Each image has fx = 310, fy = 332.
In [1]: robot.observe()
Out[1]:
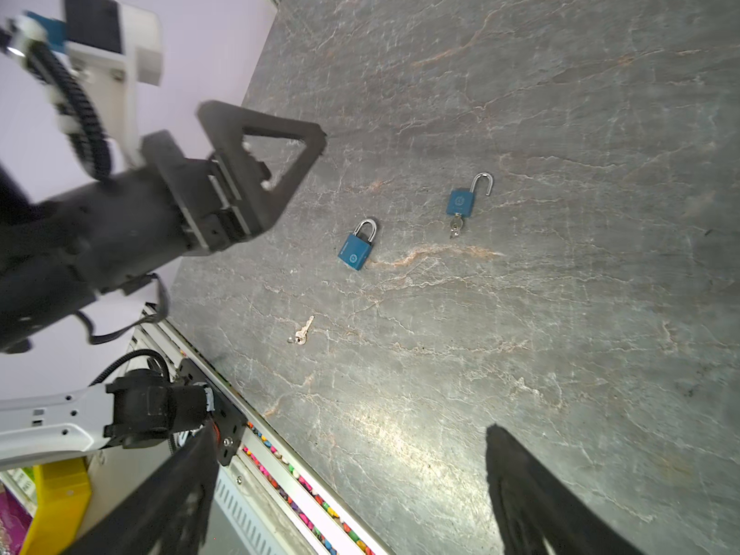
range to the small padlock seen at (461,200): 34.7 centimetres
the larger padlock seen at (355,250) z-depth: 40.1 centimetres
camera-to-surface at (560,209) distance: 30.7 centimetres
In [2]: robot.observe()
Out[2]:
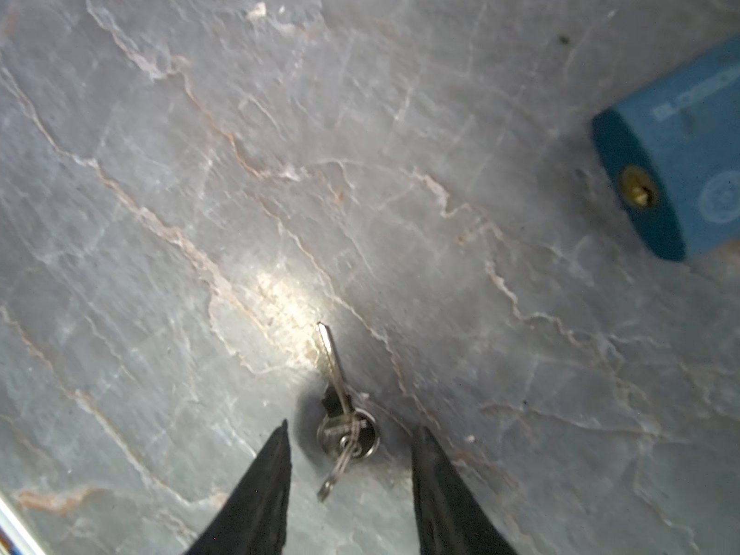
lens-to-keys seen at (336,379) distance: 10.0 centimetres
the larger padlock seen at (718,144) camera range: 6.9 centimetres
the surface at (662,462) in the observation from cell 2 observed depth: 9.4 centimetres
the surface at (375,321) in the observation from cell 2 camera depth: 9.6 centimetres
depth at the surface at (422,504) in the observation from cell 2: 6.6 centimetres
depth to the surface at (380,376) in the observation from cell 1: 36.4 centimetres
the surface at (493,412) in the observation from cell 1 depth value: 30.2 centimetres
